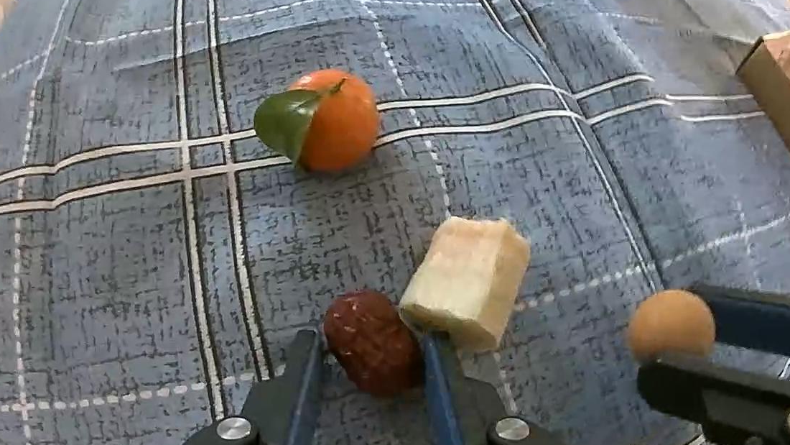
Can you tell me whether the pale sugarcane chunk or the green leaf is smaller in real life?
the green leaf
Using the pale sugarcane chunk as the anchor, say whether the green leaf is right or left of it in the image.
left
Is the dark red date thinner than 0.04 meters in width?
yes
